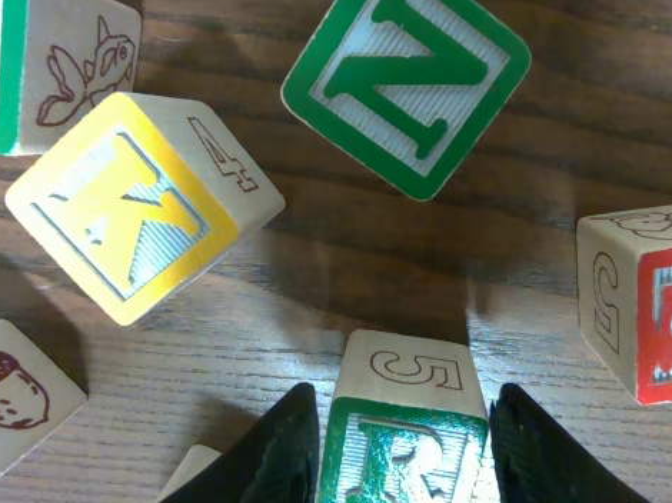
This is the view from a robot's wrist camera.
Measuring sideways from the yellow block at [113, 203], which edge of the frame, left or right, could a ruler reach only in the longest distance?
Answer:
Right.
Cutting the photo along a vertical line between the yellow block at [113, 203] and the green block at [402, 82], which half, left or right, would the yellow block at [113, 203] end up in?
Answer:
Left.
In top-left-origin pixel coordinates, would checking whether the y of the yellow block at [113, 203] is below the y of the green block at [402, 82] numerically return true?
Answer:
No.
